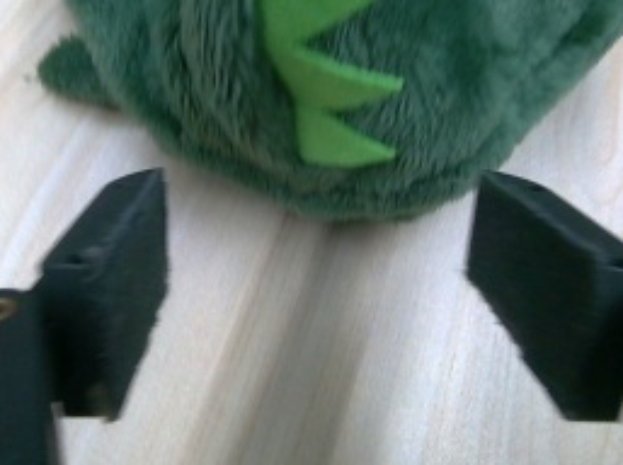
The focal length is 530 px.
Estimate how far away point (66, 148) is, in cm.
16.2
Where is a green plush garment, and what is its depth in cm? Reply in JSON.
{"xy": [447, 10], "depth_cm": 9.7}
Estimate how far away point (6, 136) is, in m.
0.163
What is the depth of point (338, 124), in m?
0.100
